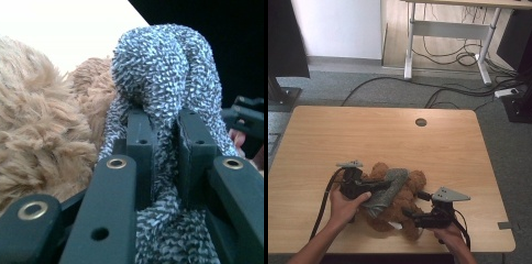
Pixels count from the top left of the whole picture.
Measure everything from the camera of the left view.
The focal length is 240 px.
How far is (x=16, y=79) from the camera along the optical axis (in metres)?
0.124

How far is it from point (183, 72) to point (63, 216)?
0.076 metres

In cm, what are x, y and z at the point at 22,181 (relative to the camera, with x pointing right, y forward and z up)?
(-4.9, 11.1, -2.3)

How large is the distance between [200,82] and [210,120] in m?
0.019

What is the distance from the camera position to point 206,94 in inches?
4.45

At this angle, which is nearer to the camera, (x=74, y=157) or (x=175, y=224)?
(x=175, y=224)

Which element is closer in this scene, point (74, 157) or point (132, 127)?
point (132, 127)

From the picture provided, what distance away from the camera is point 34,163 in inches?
4.48

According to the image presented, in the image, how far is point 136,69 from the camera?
3.99 inches

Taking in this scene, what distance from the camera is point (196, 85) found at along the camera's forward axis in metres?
0.112

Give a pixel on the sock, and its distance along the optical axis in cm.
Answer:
(163, 72), 10.1 cm

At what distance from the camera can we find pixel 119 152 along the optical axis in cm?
9.3

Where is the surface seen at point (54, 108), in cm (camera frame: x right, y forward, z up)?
(-3.9, 12.3, 1.2)

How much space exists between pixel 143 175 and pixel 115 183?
20mm

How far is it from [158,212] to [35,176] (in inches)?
2.36

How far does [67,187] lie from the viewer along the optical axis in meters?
0.119

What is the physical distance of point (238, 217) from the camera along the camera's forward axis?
0.057m

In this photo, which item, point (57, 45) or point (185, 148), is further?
point (57, 45)
